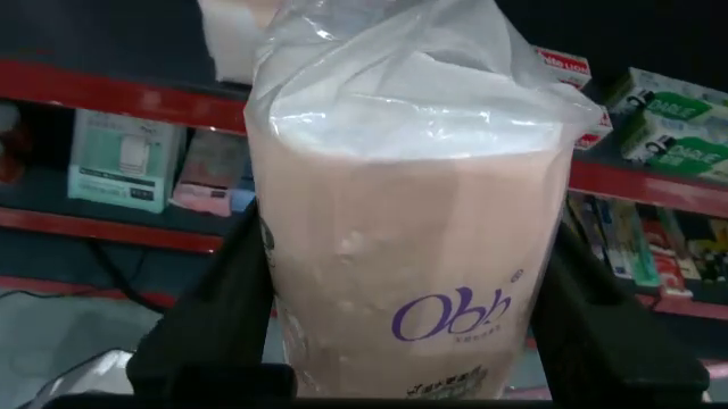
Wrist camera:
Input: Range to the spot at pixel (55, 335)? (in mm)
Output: ~1032 millimeters.
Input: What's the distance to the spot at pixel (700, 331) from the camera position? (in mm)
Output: ~1191 millimeters.
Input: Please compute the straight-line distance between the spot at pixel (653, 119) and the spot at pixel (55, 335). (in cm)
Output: ~138.6 centimeters.
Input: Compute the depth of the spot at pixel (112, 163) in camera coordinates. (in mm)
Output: ~741 millimeters.
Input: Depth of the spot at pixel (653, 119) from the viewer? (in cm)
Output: ~43.7 centimeters.
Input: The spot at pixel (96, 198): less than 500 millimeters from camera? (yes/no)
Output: No.
